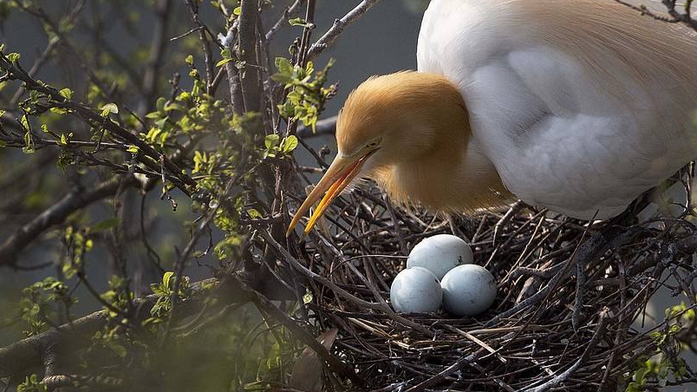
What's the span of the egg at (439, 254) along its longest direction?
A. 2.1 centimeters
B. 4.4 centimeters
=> B.
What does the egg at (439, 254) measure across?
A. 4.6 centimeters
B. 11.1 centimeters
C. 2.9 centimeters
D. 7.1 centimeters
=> C.
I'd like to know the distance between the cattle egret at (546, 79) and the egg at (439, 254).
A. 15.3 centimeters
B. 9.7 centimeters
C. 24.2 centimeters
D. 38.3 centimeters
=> A.
